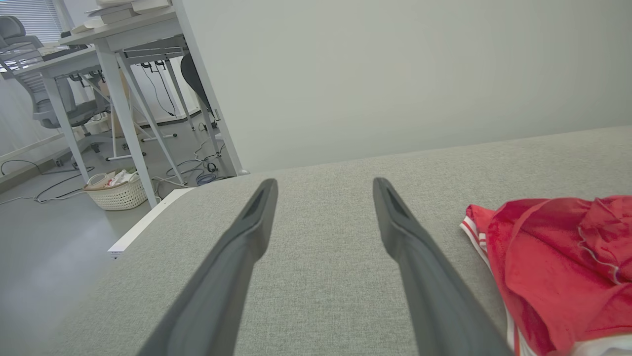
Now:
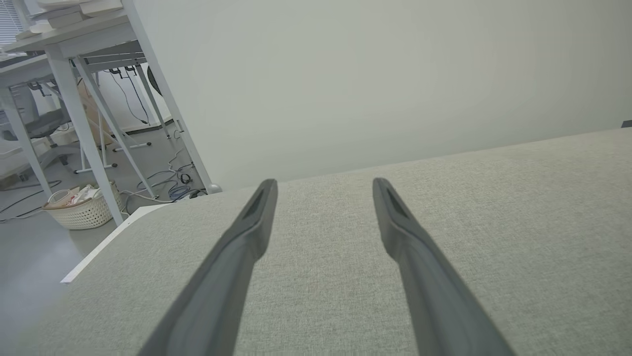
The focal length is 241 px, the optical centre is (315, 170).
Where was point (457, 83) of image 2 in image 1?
[477, 78]
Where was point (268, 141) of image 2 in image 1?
[296, 130]
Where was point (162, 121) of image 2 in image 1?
[187, 114]
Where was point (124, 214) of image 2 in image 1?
[157, 198]
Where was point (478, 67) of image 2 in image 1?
[498, 64]
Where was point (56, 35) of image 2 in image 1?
[106, 30]
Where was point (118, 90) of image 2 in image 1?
[148, 83]
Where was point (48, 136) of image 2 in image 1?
[83, 125]
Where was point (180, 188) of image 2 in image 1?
[206, 176]
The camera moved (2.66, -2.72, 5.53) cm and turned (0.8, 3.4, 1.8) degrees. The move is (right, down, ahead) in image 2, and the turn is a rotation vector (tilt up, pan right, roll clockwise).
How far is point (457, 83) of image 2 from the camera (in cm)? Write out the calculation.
In image 1: (477, 78)
Lens distortion: small
With the camera's turn undone = (477, 78) rotated by (-0.8, -3.4, -1.8) degrees = (453, 80)
Parallax in x = 453 - 457 = -4 px, too small to triangulate
Estimated depth ≈ 55.9 cm
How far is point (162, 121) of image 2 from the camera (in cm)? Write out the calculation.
In image 1: (187, 114)
Lens distortion: small
With the camera's turn undone = (187, 114) rotated by (-0.8, -3.4, -1.8) degrees = (167, 120)
Parallax in x = 167 - 162 = 5 px, too small to triangulate
Estimated depth ≈ 249.6 cm
